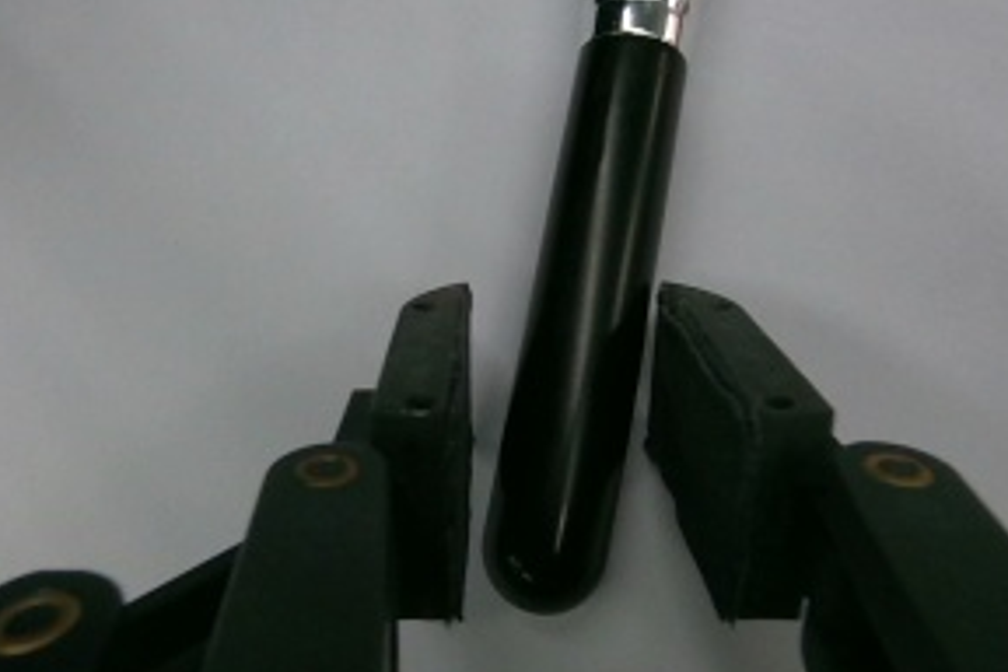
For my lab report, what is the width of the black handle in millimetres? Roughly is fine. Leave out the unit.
13
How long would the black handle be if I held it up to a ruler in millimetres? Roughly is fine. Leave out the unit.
80
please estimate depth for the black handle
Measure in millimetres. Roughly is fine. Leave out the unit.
85
